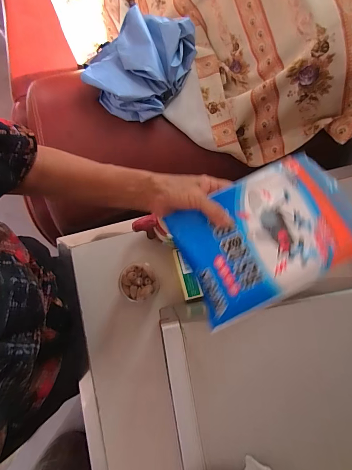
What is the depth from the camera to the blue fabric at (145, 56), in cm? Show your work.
Edge pixels: (187, 17), (112, 115)
Actual span parallel to the image plane ≈ 29.6 cm
Span in the image = sqrt((187 - 112)^2 + (115 - 17)^2) = 123 px
Focal length ≈ 300 px
Depth = focal length * actual span / span in the image = 300 * 29.6 / 123 = 72.2 cm
